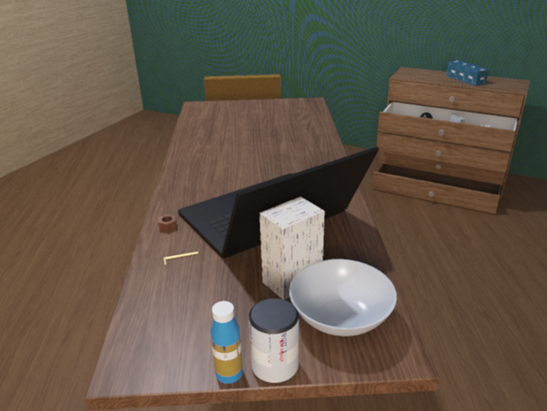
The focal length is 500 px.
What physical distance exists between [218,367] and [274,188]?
1.096 ft

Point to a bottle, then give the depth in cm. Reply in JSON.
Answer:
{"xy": [226, 343], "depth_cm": 71.2}

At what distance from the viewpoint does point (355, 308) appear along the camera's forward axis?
88.6cm

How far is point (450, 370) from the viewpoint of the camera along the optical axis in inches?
65.43

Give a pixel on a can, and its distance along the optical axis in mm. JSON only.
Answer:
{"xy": [274, 340], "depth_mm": 702}

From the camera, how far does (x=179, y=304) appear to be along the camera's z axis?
0.911 m

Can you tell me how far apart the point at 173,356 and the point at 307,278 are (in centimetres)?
26.9

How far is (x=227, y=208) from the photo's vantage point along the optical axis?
3.879 feet

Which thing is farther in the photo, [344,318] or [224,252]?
[224,252]

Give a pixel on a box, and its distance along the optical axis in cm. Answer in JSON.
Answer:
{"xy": [289, 242], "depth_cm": 85.8}

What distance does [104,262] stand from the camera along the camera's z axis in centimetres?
223.3

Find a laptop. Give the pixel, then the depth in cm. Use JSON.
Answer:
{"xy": [245, 221], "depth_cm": 95.0}

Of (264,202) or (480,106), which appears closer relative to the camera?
(264,202)

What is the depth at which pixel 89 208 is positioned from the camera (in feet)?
8.694

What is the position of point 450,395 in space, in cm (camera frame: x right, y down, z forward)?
(56.6, 60.9, 157.4)

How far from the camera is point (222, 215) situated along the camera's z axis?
1.156m

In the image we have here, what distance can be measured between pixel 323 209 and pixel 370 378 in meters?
0.436

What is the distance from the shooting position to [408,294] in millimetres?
1998

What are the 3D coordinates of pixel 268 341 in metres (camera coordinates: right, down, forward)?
(-0.007, 0.193, 0.704)

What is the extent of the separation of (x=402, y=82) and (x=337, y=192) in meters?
1.722

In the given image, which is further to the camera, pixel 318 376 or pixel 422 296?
pixel 422 296
